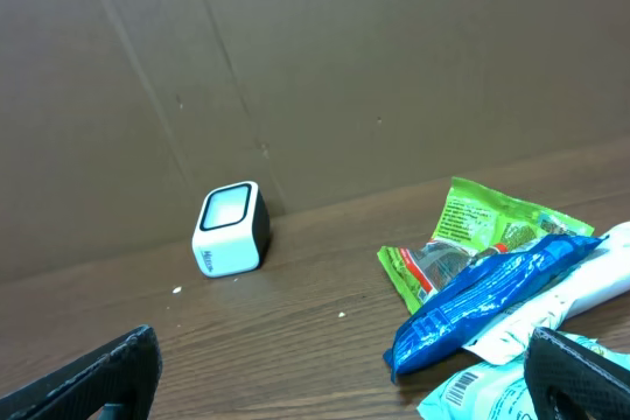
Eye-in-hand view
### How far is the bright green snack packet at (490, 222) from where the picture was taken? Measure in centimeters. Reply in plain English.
The z-distance from the camera to the bright green snack packet at (490, 222) is 39 cm.

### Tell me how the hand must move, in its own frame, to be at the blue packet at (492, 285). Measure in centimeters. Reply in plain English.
The hand-frame displacement from the fingertips to the blue packet at (492, 285) is 12 cm to the right, 10 cm down and 17 cm forward.

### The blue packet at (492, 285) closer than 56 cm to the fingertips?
yes

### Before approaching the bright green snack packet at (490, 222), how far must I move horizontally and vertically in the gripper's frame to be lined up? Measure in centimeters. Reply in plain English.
The in-plane displacement from the gripper axis to the bright green snack packet at (490, 222) amounts to 15 cm to the right and 10 cm down.

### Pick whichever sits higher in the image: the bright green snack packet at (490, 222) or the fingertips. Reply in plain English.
In the image, the bright green snack packet at (490, 222) appears higher than the fingertips.

